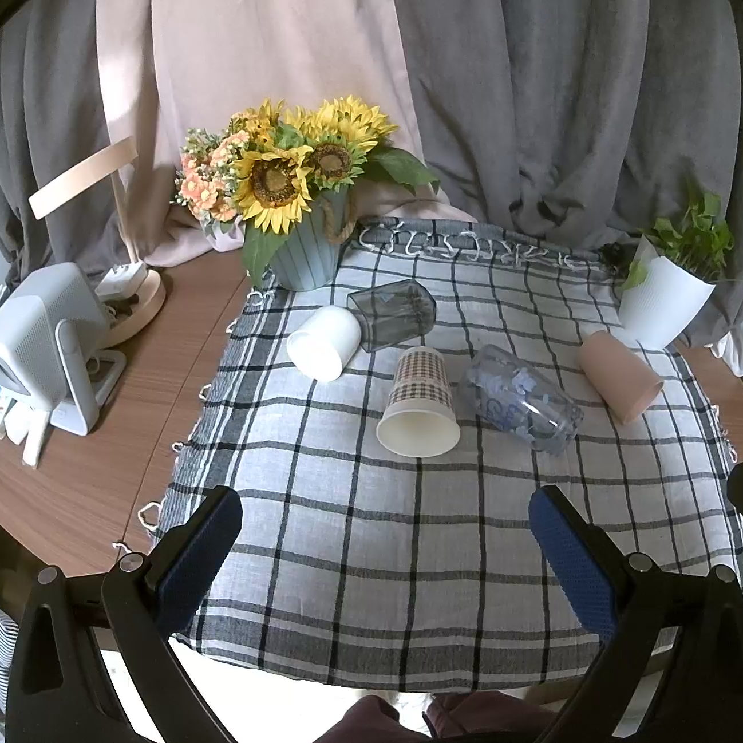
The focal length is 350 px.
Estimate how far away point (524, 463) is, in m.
0.337
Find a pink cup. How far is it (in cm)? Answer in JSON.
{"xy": [619, 375], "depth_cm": 34.5}
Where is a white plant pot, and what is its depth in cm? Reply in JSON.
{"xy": [654, 311], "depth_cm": 40.7}
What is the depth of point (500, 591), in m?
0.259
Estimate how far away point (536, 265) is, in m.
0.552
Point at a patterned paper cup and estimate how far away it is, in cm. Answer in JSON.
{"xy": [419, 425], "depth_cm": 31.1}
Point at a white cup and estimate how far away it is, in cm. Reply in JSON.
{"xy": [324, 344], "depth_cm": 35.8}
